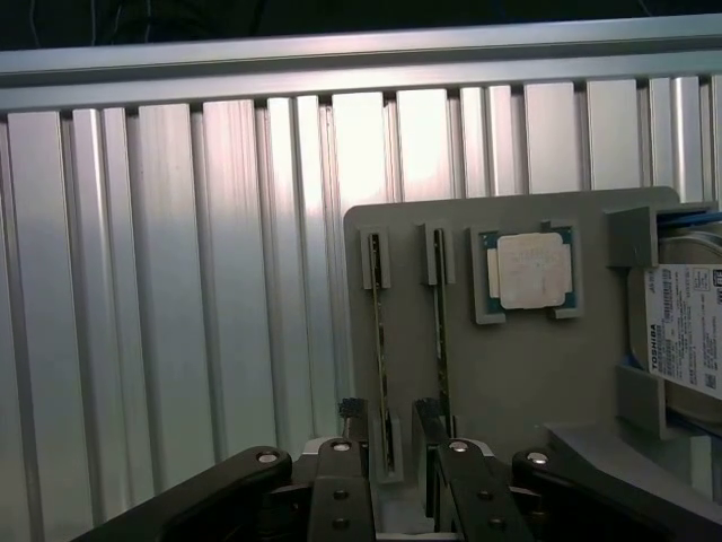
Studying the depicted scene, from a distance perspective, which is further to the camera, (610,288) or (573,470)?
(610,288)

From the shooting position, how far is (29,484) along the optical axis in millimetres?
279

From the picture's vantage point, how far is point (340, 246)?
0.276 m

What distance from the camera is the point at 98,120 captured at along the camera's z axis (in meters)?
0.274

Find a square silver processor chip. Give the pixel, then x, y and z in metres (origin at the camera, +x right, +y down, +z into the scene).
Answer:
[533,272], at (0.101, -0.002, 0.257)

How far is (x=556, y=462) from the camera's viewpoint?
9.6cm

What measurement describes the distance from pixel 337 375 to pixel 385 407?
3.6cm

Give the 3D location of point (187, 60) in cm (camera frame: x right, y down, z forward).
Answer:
(-10.6, -13.3, 27.1)

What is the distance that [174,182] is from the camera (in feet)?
0.902

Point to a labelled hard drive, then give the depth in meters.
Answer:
(687, 332), 0.218 meters

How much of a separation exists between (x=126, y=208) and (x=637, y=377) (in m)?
0.321

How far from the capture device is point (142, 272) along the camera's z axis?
0.904 ft

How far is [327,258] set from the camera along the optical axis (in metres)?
0.276

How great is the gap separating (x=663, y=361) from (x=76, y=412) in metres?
0.347

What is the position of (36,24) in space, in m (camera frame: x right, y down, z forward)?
(-0.822, -0.642, 1.119)

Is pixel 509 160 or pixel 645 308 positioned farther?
pixel 509 160

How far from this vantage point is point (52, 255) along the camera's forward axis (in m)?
0.274

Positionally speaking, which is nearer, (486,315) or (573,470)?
(573,470)

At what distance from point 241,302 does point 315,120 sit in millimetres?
122
